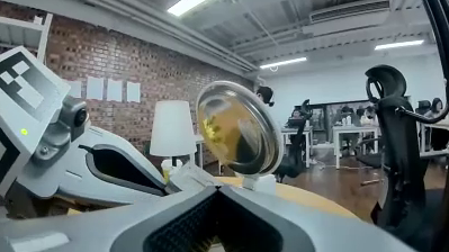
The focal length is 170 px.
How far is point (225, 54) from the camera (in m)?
3.805
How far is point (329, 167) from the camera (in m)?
2.824
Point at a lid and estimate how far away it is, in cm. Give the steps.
Pixel: (235, 125)
Edges: (211, 84), (264, 175)
Apparent span = √((264 − 211)² + (175 − 84)²) = 105 px
Real span ≈ 12.2 cm
Depth = focal length × real span ÷ apparent span = 170 × 12.2 ÷ 105 = 19.8 cm
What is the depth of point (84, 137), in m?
0.138
